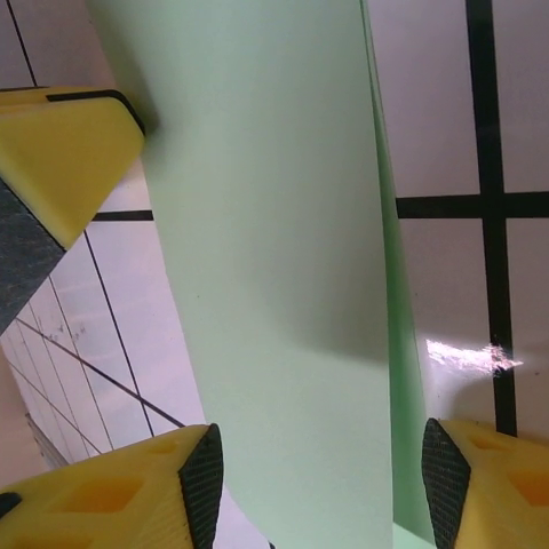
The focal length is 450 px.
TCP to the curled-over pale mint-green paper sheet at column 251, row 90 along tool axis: 1.7 inches
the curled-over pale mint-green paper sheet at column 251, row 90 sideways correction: left by 0.6 inches
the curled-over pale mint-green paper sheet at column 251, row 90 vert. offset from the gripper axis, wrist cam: up by 2.6 inches
